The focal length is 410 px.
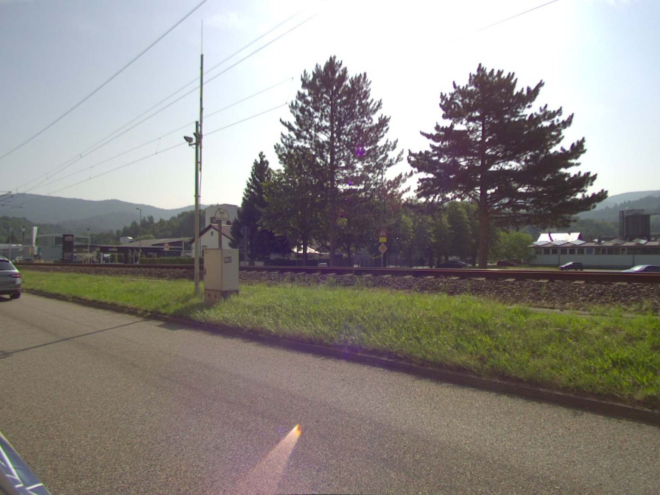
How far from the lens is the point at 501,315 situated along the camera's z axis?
19.3 feet

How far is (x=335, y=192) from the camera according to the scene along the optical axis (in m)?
30.9

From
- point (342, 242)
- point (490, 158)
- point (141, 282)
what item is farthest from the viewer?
point (342, 242)

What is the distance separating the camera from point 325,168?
33.2m

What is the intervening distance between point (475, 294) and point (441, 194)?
56.6 ft

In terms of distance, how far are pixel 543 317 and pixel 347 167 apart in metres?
29.9

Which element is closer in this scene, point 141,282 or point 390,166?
point 141,282

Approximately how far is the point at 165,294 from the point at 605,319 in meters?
10.3

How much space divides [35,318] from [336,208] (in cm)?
2362

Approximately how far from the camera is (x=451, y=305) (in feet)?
21.1

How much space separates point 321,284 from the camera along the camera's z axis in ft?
36.5

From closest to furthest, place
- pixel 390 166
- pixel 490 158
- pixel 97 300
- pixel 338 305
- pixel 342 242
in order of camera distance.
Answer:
pixel 338 305
pixel 97 300
pixel 490 158
pixel 390 166
pixel 342 242

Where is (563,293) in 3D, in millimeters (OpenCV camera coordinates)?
(4212, 809, 7466)

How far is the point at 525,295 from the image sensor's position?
767 centimetres

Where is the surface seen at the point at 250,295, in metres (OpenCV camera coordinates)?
(-2.04, 1.20, 10.56)

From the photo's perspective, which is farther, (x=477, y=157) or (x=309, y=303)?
(x=477, y=157)

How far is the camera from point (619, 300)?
6732mm

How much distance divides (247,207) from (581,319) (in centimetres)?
4540

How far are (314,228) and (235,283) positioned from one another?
2597cm

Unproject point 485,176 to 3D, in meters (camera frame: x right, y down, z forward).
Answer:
(9.38, -4.18, 24.92)

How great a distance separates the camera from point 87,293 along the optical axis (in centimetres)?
1381

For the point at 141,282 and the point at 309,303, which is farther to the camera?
the point at 141,282

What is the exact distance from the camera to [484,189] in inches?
978
